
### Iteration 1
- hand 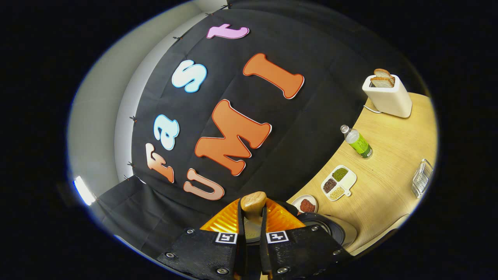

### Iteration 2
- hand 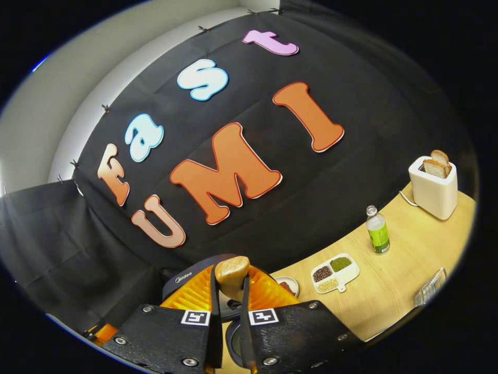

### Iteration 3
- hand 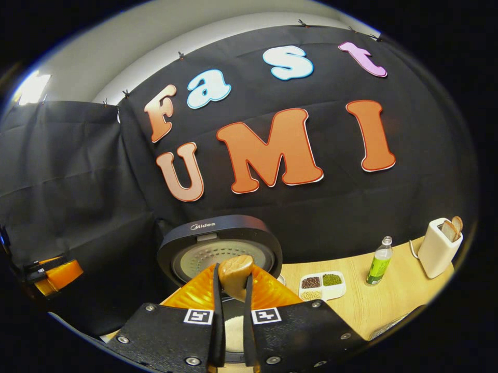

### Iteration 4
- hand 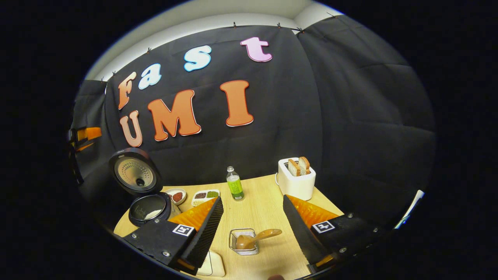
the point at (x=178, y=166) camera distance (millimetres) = 732
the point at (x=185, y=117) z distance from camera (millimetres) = 651
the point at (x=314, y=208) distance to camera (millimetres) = 95
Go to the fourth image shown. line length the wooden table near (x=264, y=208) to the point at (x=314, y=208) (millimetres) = 416
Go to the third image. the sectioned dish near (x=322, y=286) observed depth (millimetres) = 403
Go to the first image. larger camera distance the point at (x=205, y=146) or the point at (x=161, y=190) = point at (x=161, y=190)
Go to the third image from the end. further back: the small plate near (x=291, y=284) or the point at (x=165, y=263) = point at (x=165, y=263)
